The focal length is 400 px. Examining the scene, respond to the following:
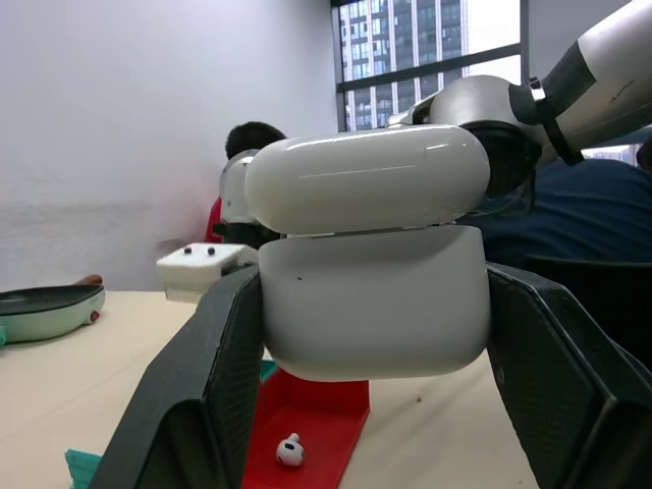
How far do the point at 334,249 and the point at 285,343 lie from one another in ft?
0.076

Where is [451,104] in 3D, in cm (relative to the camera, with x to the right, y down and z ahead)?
(9.9, -10.6, 29.2)

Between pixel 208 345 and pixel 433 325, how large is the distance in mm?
45

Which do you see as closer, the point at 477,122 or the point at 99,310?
the point at 477,122

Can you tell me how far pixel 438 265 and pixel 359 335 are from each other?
23 mm

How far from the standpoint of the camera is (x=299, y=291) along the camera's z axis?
87 millimetres

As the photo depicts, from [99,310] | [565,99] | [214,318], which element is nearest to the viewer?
[214,318]

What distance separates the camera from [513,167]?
0.962 ft

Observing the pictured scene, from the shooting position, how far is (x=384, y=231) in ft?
0.289

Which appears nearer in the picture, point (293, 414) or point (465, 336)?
point (465, 336)

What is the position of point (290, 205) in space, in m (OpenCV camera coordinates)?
(-0.005, -0.009, 0.082)

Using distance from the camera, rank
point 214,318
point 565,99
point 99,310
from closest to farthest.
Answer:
point 214,318 < point 565,99 < point 99,310

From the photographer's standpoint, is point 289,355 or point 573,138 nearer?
point 289,355

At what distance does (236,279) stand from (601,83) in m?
0.283

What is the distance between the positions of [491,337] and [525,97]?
0.853 ft

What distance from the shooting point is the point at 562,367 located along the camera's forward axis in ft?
0.206

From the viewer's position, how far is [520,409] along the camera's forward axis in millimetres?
76

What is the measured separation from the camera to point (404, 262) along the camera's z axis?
0.086m

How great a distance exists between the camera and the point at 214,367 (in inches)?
2.43

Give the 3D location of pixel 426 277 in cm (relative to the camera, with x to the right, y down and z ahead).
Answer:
(2.3, 0.6, 8.5)

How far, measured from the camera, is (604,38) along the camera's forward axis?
0.249 m

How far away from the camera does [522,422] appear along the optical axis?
0.246 feet
